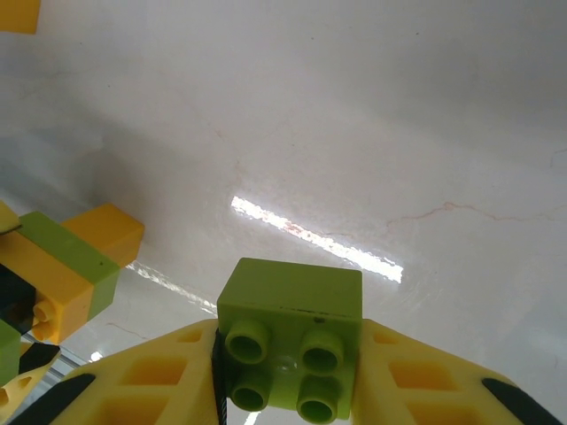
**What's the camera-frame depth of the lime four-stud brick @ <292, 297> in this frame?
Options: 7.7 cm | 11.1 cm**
7.7 cm

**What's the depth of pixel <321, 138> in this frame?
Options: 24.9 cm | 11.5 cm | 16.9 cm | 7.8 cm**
16.9 cm

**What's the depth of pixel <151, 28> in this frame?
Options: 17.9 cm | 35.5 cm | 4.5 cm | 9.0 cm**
17.9 cm

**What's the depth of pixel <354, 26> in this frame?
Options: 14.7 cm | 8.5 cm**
14.7 cm

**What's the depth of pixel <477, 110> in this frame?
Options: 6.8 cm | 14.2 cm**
14.2 cm

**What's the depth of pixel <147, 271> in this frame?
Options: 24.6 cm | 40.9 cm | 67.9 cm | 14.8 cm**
24.6 cm

